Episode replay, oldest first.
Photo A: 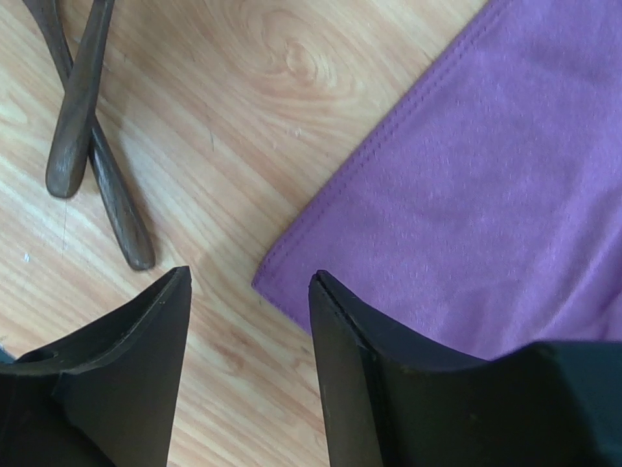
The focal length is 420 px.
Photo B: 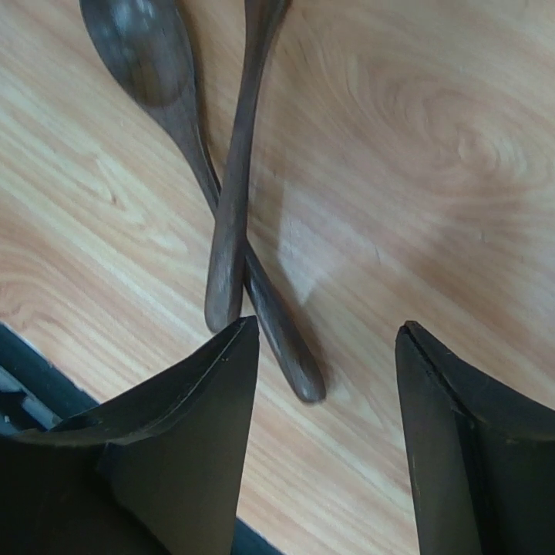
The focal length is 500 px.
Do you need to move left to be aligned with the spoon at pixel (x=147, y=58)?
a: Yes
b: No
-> a: Yes
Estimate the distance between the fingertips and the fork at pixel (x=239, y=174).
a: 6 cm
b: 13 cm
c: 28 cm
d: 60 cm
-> a: 6 cm
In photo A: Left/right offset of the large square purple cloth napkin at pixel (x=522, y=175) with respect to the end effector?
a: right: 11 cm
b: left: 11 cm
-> a: right: 11 cm
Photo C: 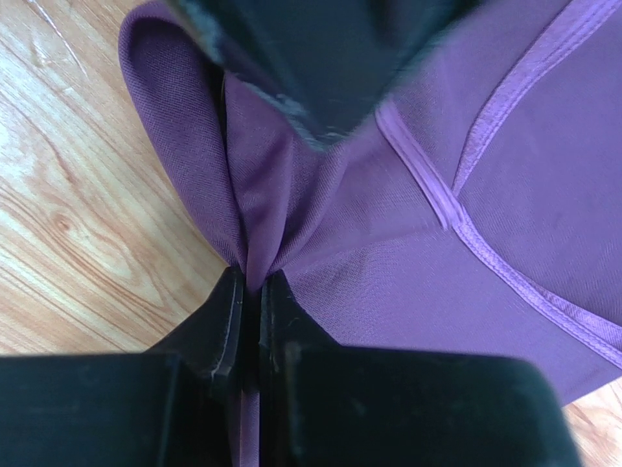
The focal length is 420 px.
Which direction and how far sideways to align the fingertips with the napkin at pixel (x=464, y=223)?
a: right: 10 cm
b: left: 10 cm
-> a: right: 10 cm
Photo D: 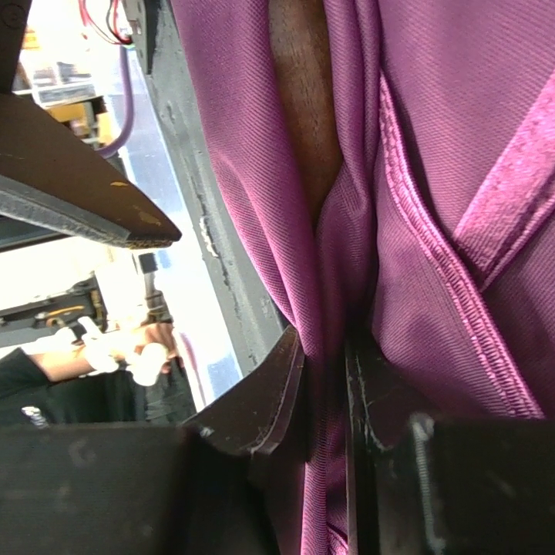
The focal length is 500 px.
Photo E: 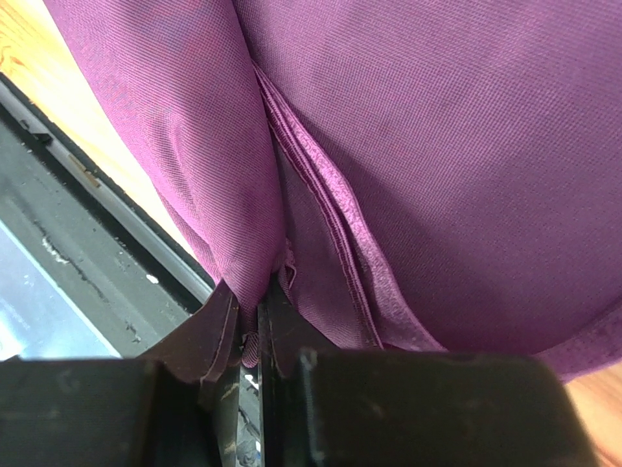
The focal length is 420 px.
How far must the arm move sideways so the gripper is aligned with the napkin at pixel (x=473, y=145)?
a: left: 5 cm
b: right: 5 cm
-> b: right: 5 cm
